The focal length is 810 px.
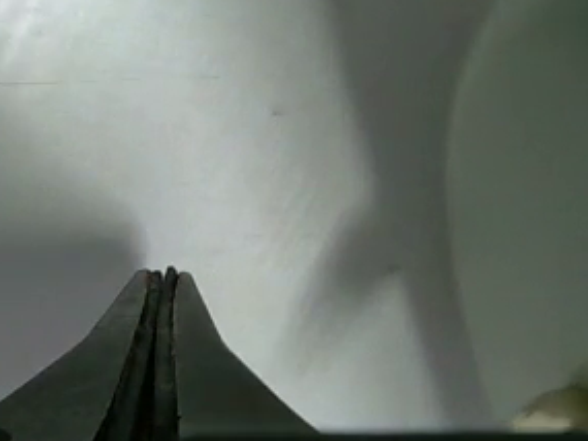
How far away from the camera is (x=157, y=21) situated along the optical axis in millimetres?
140

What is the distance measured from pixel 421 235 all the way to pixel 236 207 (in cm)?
5.1

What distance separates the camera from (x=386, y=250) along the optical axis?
0.622 feet

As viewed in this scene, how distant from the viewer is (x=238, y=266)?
0.170 m

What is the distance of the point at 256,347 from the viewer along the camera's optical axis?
0.594 ft

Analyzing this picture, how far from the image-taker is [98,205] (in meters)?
0.148

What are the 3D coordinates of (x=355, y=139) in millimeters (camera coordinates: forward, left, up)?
(173, -13, 17)

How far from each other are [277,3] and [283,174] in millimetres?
35

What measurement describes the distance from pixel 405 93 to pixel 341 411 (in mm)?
80

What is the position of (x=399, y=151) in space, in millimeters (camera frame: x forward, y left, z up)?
(180, -22, 15)

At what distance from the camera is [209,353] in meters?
0.102

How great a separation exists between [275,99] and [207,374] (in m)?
0.077

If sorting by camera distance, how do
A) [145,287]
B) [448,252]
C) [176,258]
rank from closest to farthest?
[145,287], [176,258], [448,252]

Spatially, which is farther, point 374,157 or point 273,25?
point 374,157

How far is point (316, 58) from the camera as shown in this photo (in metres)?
0.160

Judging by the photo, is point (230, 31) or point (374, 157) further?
point (374, 157)

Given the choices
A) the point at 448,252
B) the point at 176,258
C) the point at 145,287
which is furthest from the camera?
the point at 448,252

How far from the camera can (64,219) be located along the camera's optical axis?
14.5 cm

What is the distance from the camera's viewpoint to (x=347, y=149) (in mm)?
173

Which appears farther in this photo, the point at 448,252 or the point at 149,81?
the point at 448,252

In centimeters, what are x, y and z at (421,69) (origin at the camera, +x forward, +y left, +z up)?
(17.5, -2.7, 3.2)

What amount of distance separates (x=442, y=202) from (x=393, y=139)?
0.078ft
